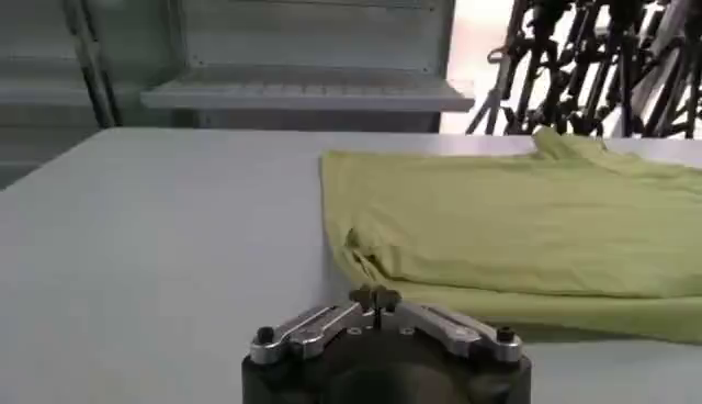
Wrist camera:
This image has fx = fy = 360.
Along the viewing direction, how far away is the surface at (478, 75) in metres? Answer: Approximately 1.361 m.
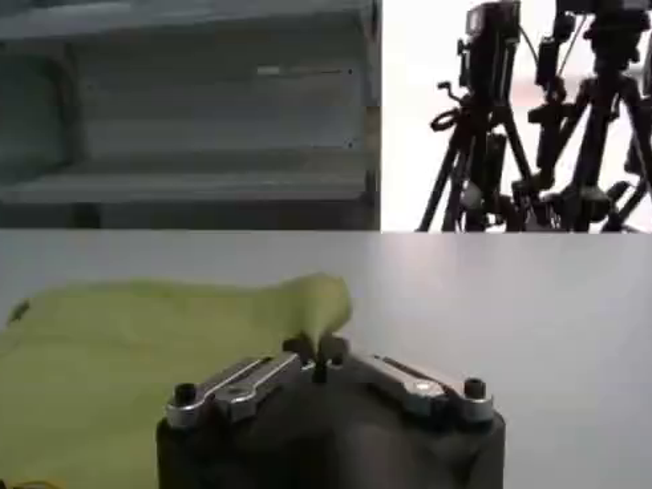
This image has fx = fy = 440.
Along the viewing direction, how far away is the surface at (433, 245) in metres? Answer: Approximately 0.429 m.
